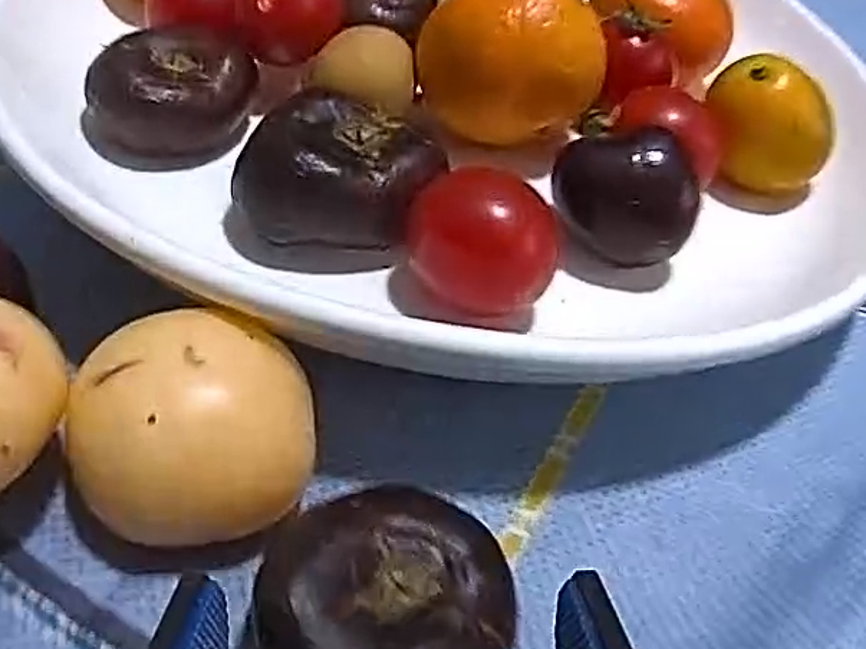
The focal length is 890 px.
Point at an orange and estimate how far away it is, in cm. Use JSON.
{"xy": [513, 50], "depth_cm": 19.5}
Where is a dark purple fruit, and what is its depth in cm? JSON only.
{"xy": [376, 646], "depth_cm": 12.1}
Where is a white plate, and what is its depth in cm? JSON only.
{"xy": [751, 283], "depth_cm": 19.4}
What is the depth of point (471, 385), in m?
0.181
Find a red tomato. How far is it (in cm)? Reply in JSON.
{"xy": [480, 231], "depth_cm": 16.4}
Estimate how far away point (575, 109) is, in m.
0.205
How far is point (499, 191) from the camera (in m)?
0.166
